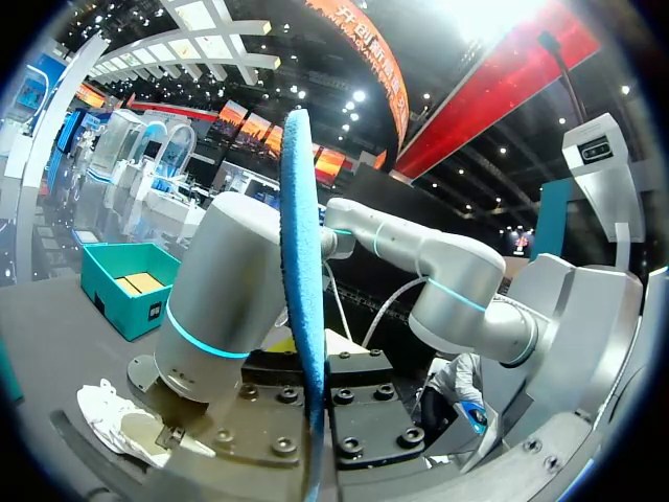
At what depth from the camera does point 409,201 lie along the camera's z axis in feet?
7.392

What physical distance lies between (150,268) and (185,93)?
327.61 inches

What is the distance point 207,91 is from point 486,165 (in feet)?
28.354

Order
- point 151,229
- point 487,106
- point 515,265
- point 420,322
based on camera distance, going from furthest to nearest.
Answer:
1. point 515,265
2. point 151,229
3. point 487,106
4. point 420,322

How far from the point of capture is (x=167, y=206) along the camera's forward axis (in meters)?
3.921

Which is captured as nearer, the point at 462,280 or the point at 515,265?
the point at 462,280

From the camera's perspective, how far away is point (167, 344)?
0.140 metres

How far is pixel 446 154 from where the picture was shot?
4.301 metres

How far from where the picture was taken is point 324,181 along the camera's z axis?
650.4 centimetres

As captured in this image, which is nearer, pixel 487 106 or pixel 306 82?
pixel 487 106

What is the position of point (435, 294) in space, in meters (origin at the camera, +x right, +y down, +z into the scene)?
(0.166, 0.068, 0.307)

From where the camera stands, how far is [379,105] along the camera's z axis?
4.440 metres

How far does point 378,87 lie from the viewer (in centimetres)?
390.4

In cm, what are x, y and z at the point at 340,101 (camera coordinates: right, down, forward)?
(34.5, -387.7, 485.0)

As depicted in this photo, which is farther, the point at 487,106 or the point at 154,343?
the point at 487,106

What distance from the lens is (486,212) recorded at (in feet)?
19.557

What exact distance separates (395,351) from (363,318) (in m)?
0.662

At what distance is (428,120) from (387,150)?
1802 mm

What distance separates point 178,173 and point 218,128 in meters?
2.146

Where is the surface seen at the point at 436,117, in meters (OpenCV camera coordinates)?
(2.255, -2.735, 3.558)

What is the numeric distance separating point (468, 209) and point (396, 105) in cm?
445.6

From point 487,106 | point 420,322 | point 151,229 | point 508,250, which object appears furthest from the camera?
point 508,250

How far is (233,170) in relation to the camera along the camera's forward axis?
5819 mm
